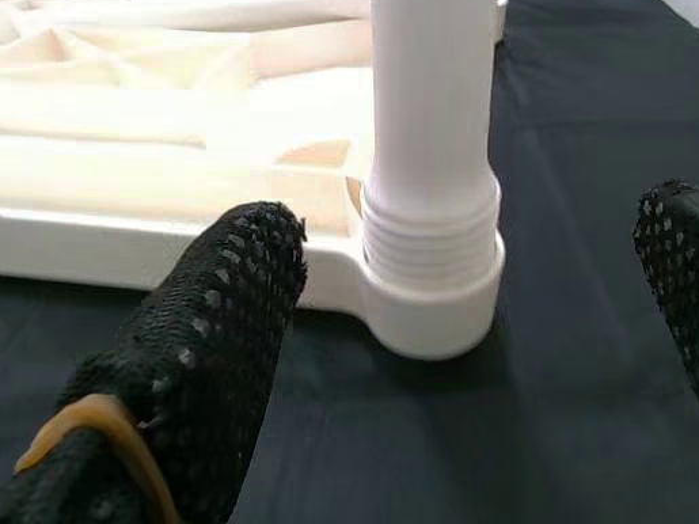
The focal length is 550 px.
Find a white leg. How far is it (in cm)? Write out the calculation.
Pixel: (430, 194)
Edges: (375, 114), (489, 115)
Span in the image = √((489 − 375)² + (115 − 114)²) = 114 px
Physical span ≈ 3.3 cm
Distance = focal length × physical span ÷ span in the image = 550 × 3.3 ÷ 114 = 15.9 cm
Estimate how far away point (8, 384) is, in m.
0.183
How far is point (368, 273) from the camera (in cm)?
18.3
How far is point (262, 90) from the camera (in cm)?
35.4
